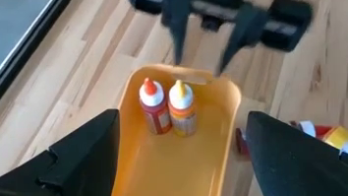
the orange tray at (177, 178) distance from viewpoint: 0.43m.
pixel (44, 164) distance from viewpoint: 0.07m.
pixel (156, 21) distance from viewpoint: 0.57m.
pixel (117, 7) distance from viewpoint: 0.59m.
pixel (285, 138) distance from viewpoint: 0.09m.
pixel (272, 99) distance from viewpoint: 0.48m.
